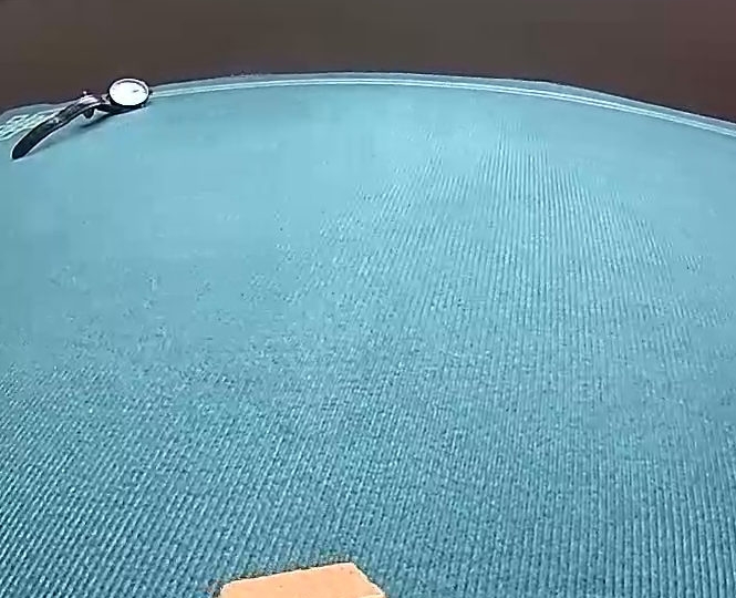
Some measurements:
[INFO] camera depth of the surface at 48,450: 17.4 centimetres.
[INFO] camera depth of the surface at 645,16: 60.0 centimetres.
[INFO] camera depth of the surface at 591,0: 60.6 centimetres.
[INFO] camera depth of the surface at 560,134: 39.4 centimetres.
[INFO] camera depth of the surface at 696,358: 20.8 centimetres.
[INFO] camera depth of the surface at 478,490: 15.9 centimetres.
